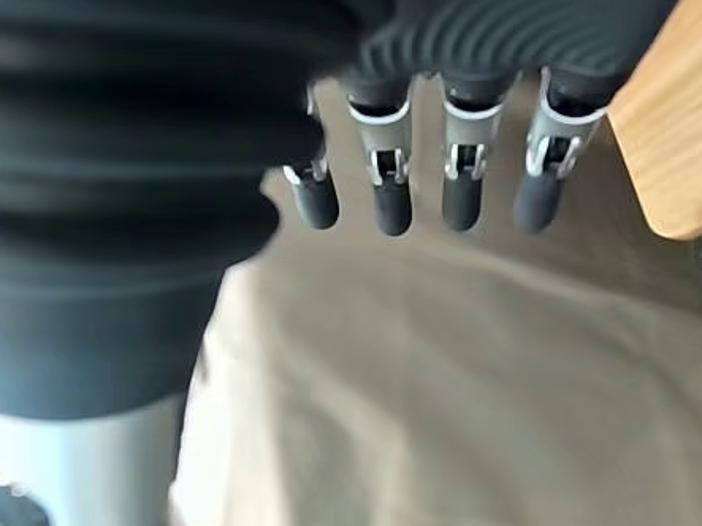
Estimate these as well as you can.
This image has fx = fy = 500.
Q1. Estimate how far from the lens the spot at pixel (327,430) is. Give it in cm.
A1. The spot at pixel (327,430) sits about 34.2 cm away.

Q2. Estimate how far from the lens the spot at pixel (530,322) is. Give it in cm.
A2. The spot at pixel (530,322) sits about 42.9 cm away.

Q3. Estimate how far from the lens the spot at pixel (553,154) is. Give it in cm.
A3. The spot at pixel (553,154) sits about 13.6 cm away.

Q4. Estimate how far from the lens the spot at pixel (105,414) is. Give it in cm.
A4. The spot at pixel (105,414) sits about 6.3 cm away.

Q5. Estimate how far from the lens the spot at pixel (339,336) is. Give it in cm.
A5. The spot at pixel (339,336) sits about 37.6 cm away.

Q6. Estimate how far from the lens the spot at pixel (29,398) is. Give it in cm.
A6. The spot at pixel (29,398) sits about 6.0 cm away.

